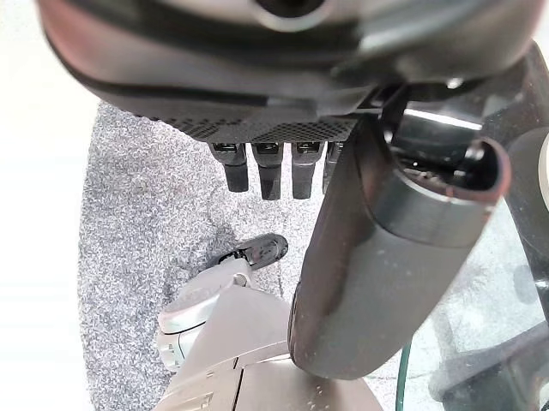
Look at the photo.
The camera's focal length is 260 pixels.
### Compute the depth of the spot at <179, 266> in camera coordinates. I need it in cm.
It's about 56 cm away.

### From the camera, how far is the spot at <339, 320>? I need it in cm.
Around 7 cm.

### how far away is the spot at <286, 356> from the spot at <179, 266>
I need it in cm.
My estimate is 48 cm.

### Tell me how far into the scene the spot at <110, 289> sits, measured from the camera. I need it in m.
That's 0.54 m.

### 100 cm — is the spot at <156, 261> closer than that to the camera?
Yes

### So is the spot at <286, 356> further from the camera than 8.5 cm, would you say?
Yes

